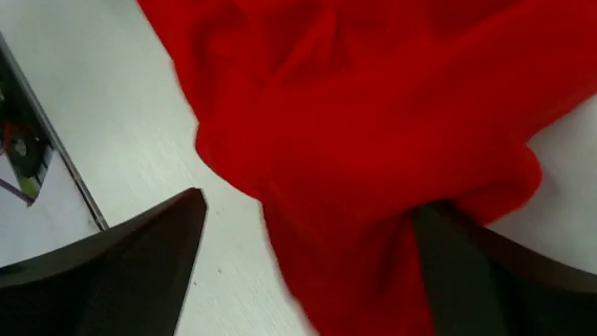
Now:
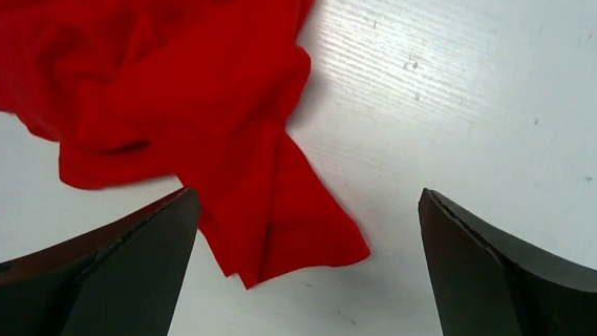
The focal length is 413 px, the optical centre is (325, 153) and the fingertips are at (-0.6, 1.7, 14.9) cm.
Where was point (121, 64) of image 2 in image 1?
[277, 69]
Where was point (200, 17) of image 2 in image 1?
[401, 45]
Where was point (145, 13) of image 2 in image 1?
[332, 11]
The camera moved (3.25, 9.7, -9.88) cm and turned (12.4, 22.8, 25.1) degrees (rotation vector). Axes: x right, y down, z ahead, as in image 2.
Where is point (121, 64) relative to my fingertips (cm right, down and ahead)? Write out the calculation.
In image 1: (277, 69)
Lens distortion: small
Corrected for the turn = (277, 69) rotated by (-12.4, -22.8, -25.1) degrees = (82, 223)
Disparity in y = 223 - 64 = 159 px
Pixels from centre = 223 - 153 = 70 px
Depth = (focal length * move down - pixels from centre * move ahead) / disparity = (413 * 9.7 - 70 * (-9.88)) / 159 = (4006.1 - (-691.6)) / 159 = 4697.7 / 159 = 29.5 cm
Right of the camera ~ -14.8 cm
Down from the camera ~ -6.4 cm
Offset = (right, down, depth) - fingertips = (-14.8, -6.4, 29.5) - (-0.6, 1.7, 14.9) = (-14.2, -8.1, 14.6) cm
Between the fingers? no
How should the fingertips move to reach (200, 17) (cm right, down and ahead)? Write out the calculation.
In image 1: (401, 45)
Lens distortion: small
Corrected for the turn = (401, 45) rotated by (-12.4, -22.8, -25.1) degrees = (206, 148)
Disparity in y = 148 - 17 = 131 px
Pixels from centre = 148 - 153 = -5 px
Depth = (focal length * move down - pixels from centre * move ahead) / disparity = (413 * 9.7 - (-5) * (-9.88)) / 131 = (4006.1 - 49.4) / 131 = 3956.7 / 131 = 30.2 cm
Right of the camera = (x - centre x) * depth / focal length = (200 - 325) * 30.2 / 413 = -9.1 cm
Down from the camera = (y - centre y) * depth / focal length = (17 - 153) * 30.2 / 413 = -9.9 cm
Offset = (right, down, depth) - fingertips = (-9.1, -9.9, 30.2) - (-0.6, 1.7, 14.9) = (-8.5, -11.6, 15.3) cm
Between the fingers? no
